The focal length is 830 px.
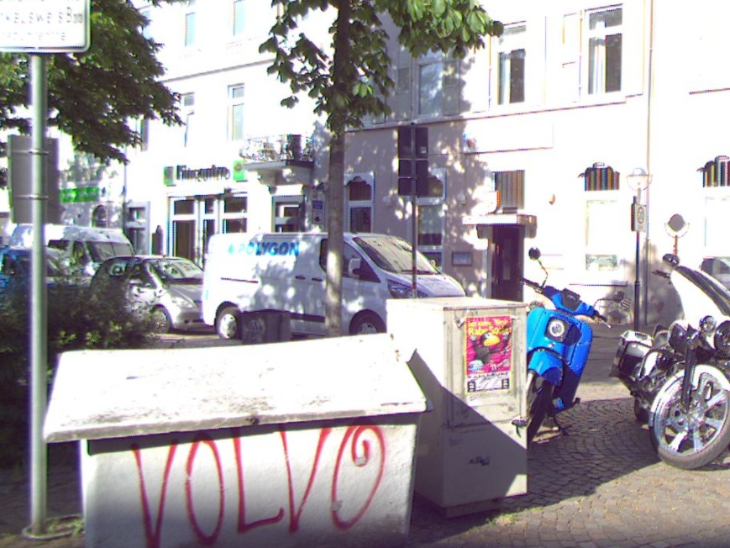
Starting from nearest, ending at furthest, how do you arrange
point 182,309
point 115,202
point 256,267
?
point 256,267 < point 182,309 < point 115,202

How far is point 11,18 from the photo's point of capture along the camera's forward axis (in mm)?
4247

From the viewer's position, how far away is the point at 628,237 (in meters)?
20.4

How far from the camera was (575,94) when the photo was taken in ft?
70.2

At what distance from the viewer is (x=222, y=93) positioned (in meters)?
31.7

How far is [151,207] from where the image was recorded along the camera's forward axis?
34.7 meters

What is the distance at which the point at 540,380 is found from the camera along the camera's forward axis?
19.7 feet

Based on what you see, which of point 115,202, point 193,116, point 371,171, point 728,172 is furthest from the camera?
point 115,202

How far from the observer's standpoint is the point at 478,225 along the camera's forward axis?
77.6 ft

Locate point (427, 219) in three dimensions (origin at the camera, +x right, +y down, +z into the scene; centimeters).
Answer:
(197, -161, 2538)

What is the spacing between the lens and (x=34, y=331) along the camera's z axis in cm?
614

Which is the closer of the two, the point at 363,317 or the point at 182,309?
the point at 363,317

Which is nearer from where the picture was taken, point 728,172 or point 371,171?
point 728,172

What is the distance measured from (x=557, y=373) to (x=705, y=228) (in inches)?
592

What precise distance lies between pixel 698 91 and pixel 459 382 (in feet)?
56.4

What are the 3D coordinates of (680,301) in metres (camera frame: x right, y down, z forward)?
(2.30, 0.19, 5.77)

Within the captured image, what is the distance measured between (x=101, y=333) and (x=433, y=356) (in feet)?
9.41

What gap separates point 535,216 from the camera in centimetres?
2226

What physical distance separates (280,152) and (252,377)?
86.9 feet

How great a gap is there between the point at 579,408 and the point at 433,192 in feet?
59.2

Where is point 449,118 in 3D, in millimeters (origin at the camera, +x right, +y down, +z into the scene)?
(2562, -4410, 24294)

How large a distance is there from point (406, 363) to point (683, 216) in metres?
16.8

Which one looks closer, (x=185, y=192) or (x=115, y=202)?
(x=185, y=192)
